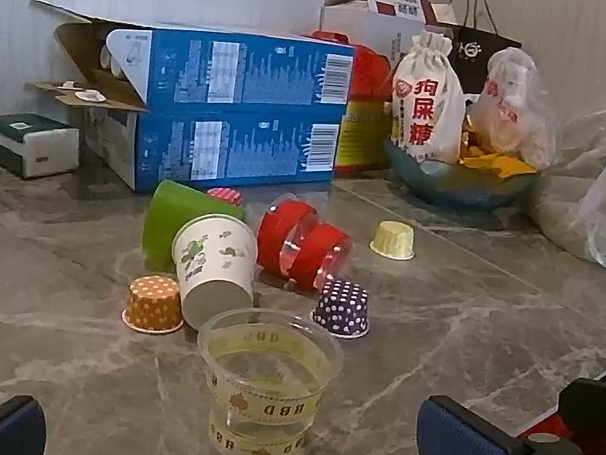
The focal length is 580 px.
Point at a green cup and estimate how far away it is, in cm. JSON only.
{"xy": [175, 203], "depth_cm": 49.6}
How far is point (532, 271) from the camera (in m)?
0.593
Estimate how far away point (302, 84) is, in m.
0.736
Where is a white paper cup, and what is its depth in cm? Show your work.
Pixel: (214, 248)
Endpoints: (177, 277), (255, 263)
Apparent size = sqrt((255 - 177)^2 + (277 - 263)^2) = 79 px
Physical size: about 5.9 cm
Distance = focal length * physical size / apparent size = 580 * 5.9 / 79 = 43.3 cm
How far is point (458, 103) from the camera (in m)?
0.724
